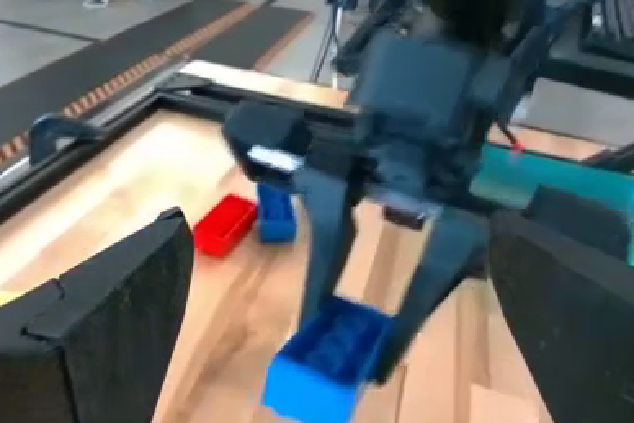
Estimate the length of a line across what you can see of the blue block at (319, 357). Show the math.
Actual size ≈ 3.2 cm
Opposite edges: (287, 343), (367, 380)
Size in the image = sqrt((367 - 287)^2 + (380 - 343)^2) = 88 px
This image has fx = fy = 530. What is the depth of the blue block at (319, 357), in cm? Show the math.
Depth = focal length * actual size / size in the image = 530 * 3.2 / 88 = 19.3 cm
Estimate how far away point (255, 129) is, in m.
0.26
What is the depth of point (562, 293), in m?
0.08
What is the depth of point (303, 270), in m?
0.45
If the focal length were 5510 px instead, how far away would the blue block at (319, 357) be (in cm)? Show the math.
Depth = focal length * actual size / size in the image = 5510 * 3.2 / 88 = 200.4 cm
